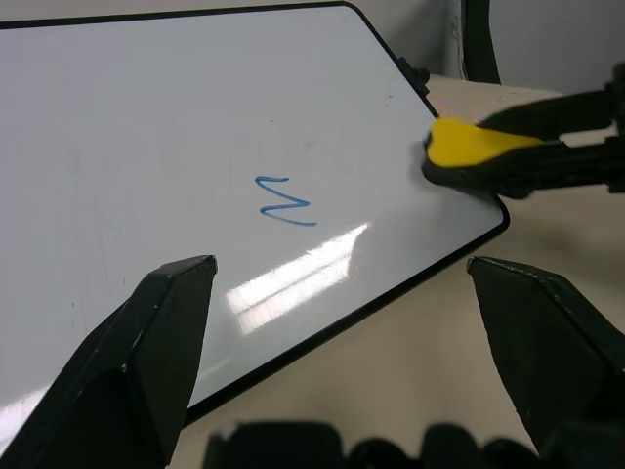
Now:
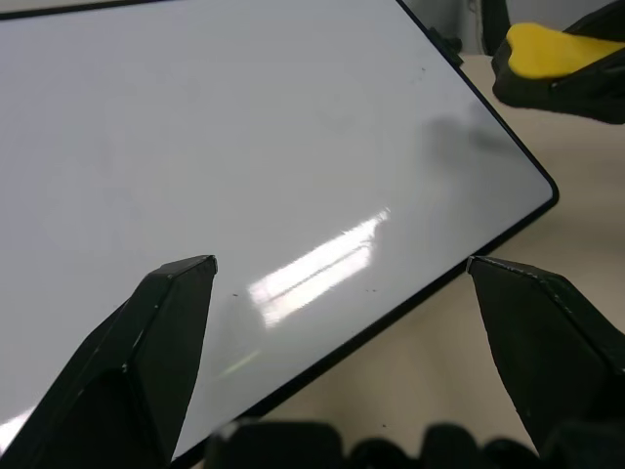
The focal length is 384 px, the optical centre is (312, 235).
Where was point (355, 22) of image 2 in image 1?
[330, 50]
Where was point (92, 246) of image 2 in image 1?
[66, 247]
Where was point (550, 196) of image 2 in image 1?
[501, 220]
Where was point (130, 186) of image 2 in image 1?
[105, 193]
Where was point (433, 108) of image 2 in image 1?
[396, 133]
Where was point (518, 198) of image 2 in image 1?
[470, 219]
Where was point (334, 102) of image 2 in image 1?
[303, 123]
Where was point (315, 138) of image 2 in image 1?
[283, 156]
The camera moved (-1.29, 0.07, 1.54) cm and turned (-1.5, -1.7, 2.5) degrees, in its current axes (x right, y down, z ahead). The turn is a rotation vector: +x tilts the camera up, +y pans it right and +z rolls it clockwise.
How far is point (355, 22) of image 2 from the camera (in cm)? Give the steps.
Same point in image 1: (330, 50)
Lens distortion: small
Corrected for the turn = (330, 50) rotated by (1.5, 1.7, -2.5) degrees = (333, 36)
Disparity in x = 333 - 355 = -22 px
Pixels from centre = 333 - 312 = 21 px
Depth = (focal length * move right - pixels from centre * move ahead) / disparity = (384 * (-1.29) - 21 * 1.54) / (-22) = (-495.36 - 32.34) / (-22) = -527.7 / (-22) = 24.0 cm
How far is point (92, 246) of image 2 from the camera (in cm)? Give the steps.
Same point in image 1: (66, 247)
Lens distortion: small
Corrected for the turn = (66, 247) rotated by (1.5, 1.7, -2.5) degrees = (82, 247)
Disparity in x = 82 - 92 = -10 px
Pixels from centre = 82 - 312 = -230 px
Depth = (focal length * move right - pixels from centre * move ahead) / disparity = (384 * (-1.29) - (-230) * 1.54) / (-10) = (-495.36 - (-354.2)) / (-10) = -141.16 / (-10) = 14.1 cm
